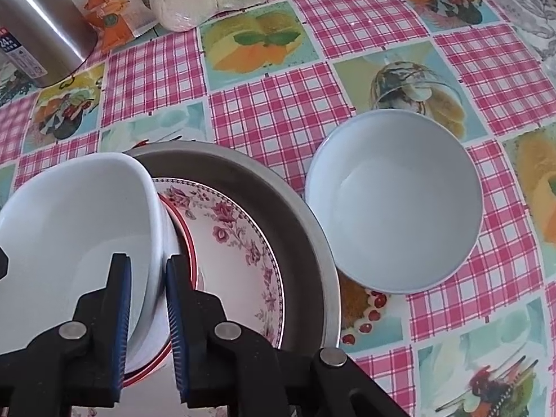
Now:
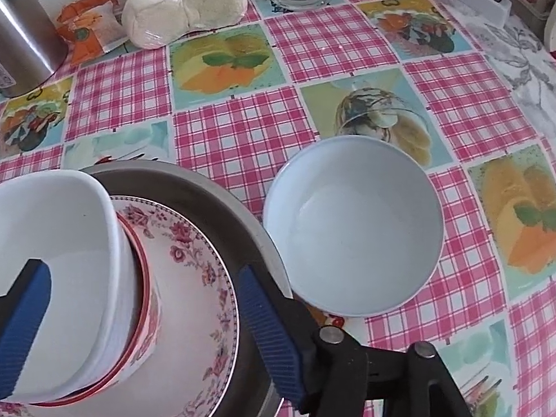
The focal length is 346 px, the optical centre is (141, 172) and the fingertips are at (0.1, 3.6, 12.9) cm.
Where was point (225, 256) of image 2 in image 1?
[269, 234]
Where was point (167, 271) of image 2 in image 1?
[210, 251]
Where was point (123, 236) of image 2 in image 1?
[167, 218]
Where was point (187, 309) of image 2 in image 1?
[231, 289]
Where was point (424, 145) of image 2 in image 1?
[458, 118]
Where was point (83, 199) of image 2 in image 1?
[125, 183]
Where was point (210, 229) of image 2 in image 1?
[253, 207]
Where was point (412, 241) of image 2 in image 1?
[453, 215]
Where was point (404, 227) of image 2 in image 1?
[443, 202]
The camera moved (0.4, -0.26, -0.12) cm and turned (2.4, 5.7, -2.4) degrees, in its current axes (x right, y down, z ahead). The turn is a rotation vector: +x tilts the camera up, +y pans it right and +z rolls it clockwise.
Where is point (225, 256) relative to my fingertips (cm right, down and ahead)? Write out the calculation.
Same point in image 1: (269, 234)
Lens distortion: small
With the camera's turn undone = (269, 234) rotated by (-2.4, -5.7, 2.4) degrees = (229, 251)
Parallax in y = 251 - 256 = -5 px, too small to triangulate
Depth: about 18.2 cm
Right of the camera: about 4.6 cm
Down from the camera: about 4.6 cm
From the fingertips = (right, down, depth) - fingertips = (4.6, 4.6, 18.2) - (0.1, 3.6, 12.9) = (4.5, 1.0, 5.3) cm
Between the fingers? no
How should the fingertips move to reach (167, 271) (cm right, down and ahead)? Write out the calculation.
Same point in image 1: (210, 251)
Lens distortion: small
With the camera's turn undone = (210, 251) rotated by (-2.4, -5.7, 2.4) degrees = (172, 267)
Parallax in x = 172 - 167 = 5 px, too small to triangulate
Depth: about 21.6 cm
Right of the camera = (x - centre x) * depth / focal length = (167 - 141) * 21.6 / 346 = 1.6 cm
Down from the camera = (y - centre y) * depth / focal length = (271 - 172) * 21.6 / 346 = 6.2 cm
From the fingertips = (right, down, depth) - fingertips = (1.6, 6.2, 21.6) - (0.1, 3.6, 12.9) = (1.5, 2.6, 8.7) cm
Between the fingers? no
